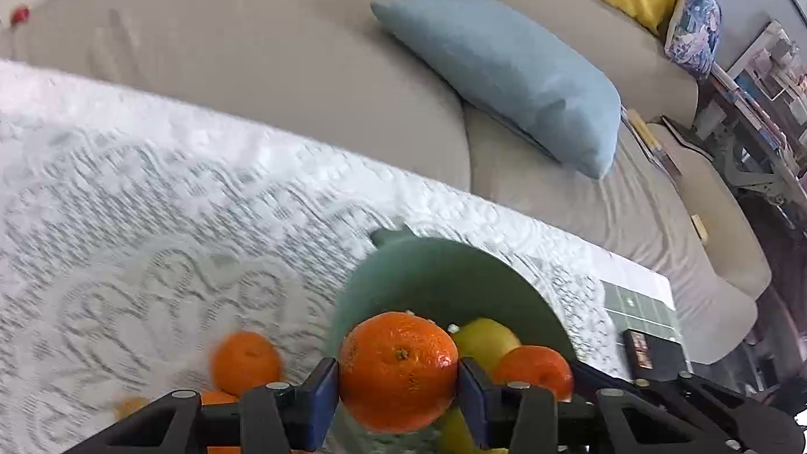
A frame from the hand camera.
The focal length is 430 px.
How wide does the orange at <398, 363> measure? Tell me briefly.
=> Approximately 4 cm.
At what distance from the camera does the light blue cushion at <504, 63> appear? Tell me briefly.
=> Roughly 59 cm.
